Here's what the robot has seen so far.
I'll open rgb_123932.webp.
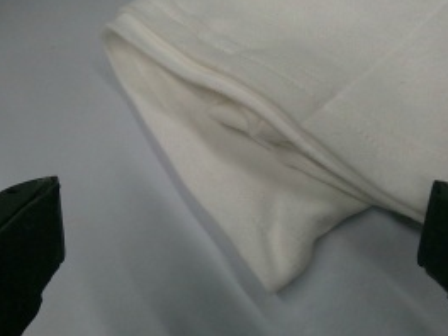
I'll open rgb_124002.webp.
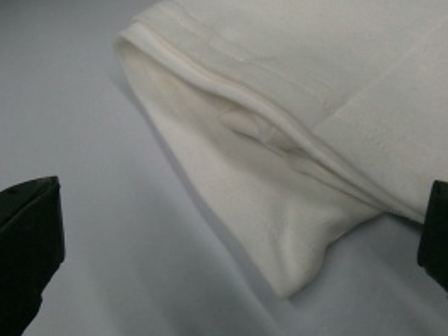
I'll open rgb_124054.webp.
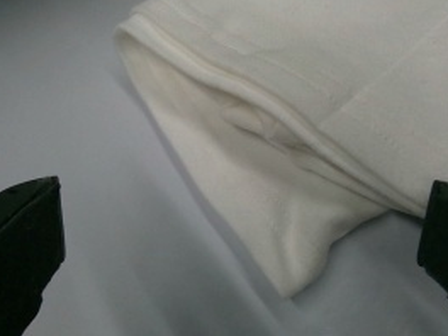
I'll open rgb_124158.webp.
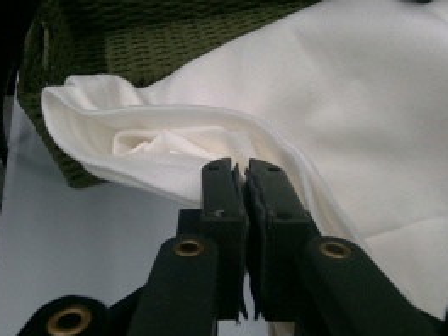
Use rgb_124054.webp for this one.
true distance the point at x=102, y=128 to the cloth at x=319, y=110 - 0.091 m
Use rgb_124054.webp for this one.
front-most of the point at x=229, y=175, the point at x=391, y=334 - the point at x=391, y=334
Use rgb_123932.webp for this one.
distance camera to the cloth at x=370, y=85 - 0.114 m
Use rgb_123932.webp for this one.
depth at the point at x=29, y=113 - 0.161 m
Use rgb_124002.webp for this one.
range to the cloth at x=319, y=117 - 0.112 m
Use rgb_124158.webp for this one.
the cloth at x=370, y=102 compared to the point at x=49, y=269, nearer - the cloth at x=370, y=102
